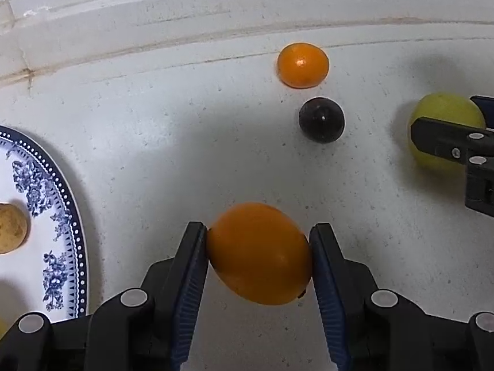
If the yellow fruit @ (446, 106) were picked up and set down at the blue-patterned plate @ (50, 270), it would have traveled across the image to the left.
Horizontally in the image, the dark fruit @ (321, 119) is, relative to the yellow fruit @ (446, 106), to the left.
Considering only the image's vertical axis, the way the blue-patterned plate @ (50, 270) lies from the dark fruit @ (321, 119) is down.
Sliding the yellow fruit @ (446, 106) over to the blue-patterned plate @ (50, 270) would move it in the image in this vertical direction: down.
